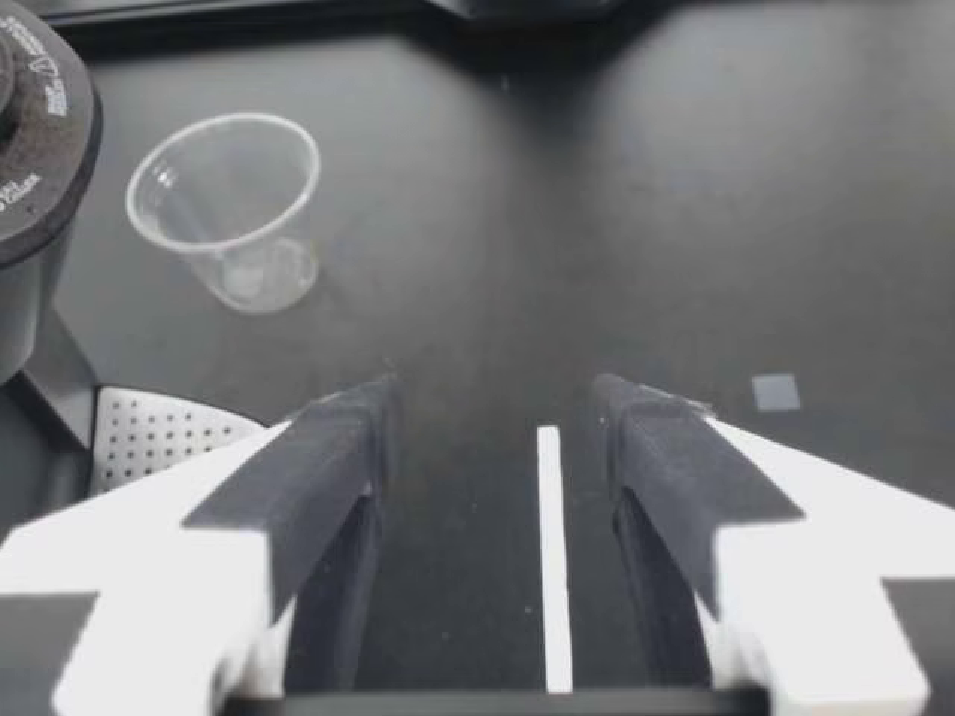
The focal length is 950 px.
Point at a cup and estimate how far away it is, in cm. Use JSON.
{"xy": [233, 209], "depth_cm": 49.7}
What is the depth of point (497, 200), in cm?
51.1
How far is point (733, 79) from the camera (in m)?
0.550
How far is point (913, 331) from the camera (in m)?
0.440
